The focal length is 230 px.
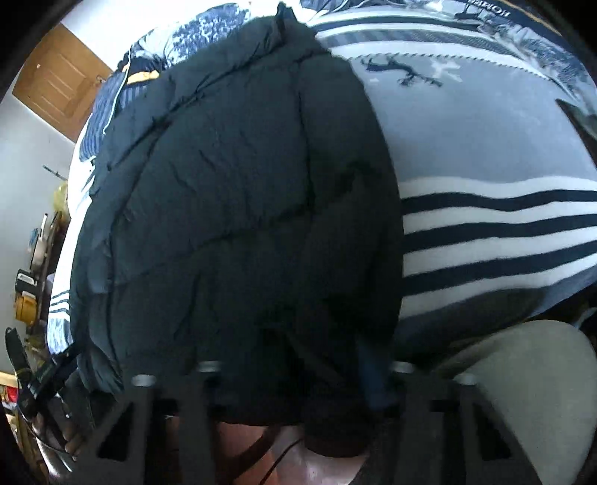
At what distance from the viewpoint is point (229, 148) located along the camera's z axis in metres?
0.17

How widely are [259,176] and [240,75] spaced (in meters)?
0.21

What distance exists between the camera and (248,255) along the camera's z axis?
141 millimetres

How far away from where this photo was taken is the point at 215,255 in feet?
0.47

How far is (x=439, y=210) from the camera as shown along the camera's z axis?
126mm

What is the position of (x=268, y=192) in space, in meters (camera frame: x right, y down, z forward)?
(-0.023, -0.047, 0.147)

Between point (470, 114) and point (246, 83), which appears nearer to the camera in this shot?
point (470, 114)

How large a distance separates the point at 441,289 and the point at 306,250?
8.1 centimetres

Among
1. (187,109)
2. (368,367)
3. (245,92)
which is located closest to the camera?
(368,367)

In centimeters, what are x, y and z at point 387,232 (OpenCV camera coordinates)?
(4.7, -1.7, 12.0)

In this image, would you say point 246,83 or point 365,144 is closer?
point 365,144

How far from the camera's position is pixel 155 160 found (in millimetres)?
208

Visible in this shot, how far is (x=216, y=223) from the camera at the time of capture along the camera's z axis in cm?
14.9

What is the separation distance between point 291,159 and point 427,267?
11.5cm

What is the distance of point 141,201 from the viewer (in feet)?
0.60

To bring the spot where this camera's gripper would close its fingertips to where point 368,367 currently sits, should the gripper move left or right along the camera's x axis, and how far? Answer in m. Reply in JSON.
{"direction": "right", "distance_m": 0.024}

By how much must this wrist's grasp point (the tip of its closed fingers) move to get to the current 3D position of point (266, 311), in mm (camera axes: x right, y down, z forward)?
(-22, -9, 0)

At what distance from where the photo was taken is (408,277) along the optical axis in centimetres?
12.2

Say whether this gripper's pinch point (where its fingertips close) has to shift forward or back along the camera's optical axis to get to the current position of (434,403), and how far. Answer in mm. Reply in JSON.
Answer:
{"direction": "back", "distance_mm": 74}

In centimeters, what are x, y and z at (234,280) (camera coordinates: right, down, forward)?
(-4.1, 1.1, 13.7)

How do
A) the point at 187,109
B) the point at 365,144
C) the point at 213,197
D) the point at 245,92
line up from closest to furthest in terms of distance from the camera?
the point at 365,144, the point at 213,197, the point at 245,92, the point at 187,109

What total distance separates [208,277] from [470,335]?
16.3cm

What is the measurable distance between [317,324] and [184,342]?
90mm

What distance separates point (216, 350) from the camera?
0.415ft

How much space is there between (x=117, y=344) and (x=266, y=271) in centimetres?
15.2

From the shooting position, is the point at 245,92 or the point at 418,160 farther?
the point at 245,92

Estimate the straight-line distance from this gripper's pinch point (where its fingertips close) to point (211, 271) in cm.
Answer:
6.9
